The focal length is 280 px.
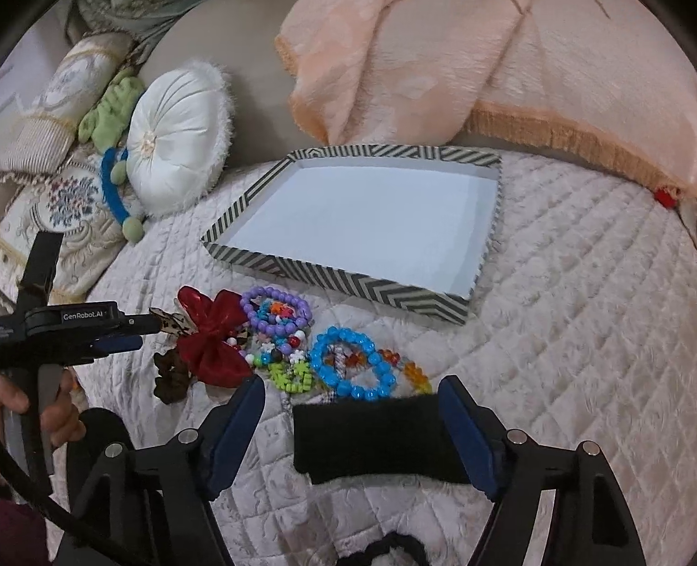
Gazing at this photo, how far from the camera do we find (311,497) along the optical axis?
144 millimetres

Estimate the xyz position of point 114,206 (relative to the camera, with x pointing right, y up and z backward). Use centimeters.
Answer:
(-62.0, 22.1, -54.0)

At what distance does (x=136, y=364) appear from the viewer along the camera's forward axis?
26.9cm

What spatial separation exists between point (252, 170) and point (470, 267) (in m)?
0.522

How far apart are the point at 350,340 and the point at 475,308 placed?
10.3 cm

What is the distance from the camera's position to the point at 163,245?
456 mm

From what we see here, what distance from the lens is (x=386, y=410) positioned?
0.140m

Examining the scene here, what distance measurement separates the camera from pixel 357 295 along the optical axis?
243 mm

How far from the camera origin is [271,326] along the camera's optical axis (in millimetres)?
230

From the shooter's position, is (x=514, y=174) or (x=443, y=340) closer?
(x=443, y=340)

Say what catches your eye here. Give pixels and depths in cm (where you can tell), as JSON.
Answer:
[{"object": "round white cushion", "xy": [175, 138], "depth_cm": 44.2}, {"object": "peach blanket", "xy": [481, 56]}, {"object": "green plush toy", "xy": [111, 106]}, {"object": "black fabric band", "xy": [380, 439]}, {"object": "black scrunchie", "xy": [385, 557]}, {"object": "striped tray", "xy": [339, 275], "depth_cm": 22.6}]

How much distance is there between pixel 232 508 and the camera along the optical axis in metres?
0.146

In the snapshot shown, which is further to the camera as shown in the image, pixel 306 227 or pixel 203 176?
pixel 203 176

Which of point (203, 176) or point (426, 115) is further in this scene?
point (203, 176)

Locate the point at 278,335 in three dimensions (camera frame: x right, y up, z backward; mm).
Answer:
(-58, -43, -225)

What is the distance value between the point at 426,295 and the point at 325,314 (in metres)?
0.094

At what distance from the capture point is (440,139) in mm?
382

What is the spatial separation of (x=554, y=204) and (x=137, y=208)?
0.896m
